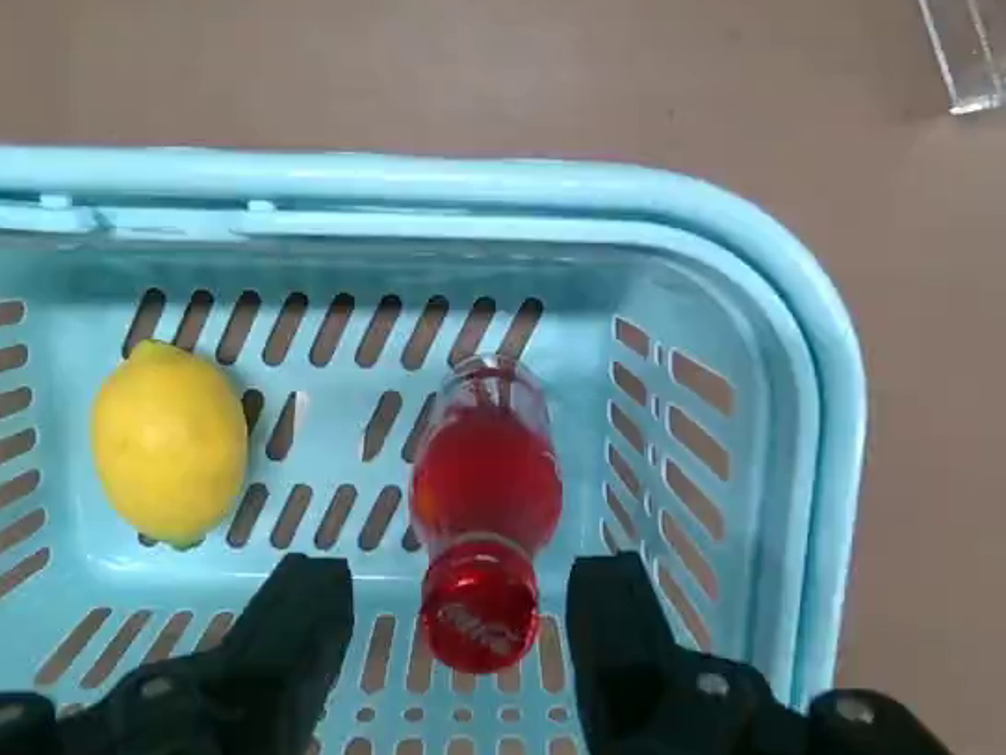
How broad is the yellow fruit, in centimetres? Number only.
Answer: 7.5
Measure how far the blue basket at (782, 301) and the yellow fruit at (171, 444) are from each other. In centimetres, please. Number only.
Answer: 23.7
How far does the camera sit from the blue basket, in centimetres? Number only.
Answer: 16.2
Quick one: depth of the red drink bottle, in centimetres? Number only.
Answer: 20.2
